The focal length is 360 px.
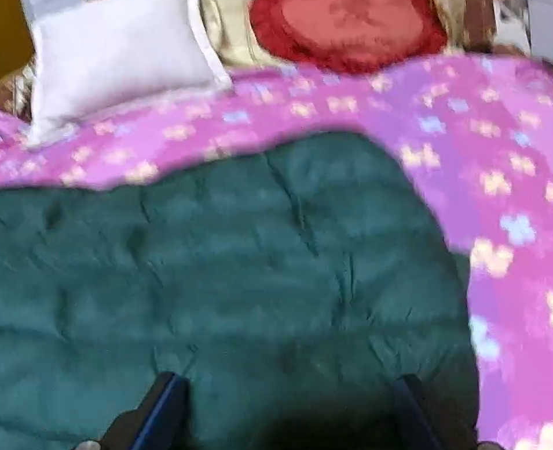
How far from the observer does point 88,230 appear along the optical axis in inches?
7.28

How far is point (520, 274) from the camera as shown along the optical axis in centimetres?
22.3

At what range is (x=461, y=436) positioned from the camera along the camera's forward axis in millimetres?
67

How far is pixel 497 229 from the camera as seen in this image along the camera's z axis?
0.262 meters

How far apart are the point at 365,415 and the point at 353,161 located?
13.5 cm

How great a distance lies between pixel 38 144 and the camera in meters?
0.565

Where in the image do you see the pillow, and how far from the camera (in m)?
(116,47), 0.582 m

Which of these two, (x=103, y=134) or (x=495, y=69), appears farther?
(x=495, y=69)

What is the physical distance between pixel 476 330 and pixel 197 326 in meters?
0.172

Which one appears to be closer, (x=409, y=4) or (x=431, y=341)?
(x=431, y=341)

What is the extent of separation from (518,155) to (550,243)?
16.4 cm

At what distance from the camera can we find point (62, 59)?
585 mm

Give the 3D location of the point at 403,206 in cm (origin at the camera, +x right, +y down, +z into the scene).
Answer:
(6.4, -1.1, 17.0)

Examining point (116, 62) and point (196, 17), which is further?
point (196, 17)

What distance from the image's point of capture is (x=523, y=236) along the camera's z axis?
0.253 m

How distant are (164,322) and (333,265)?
77mm

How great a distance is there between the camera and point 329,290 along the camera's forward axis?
14.5 cm

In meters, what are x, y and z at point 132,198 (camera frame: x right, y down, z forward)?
(-0.087, -0.018, 0.205)
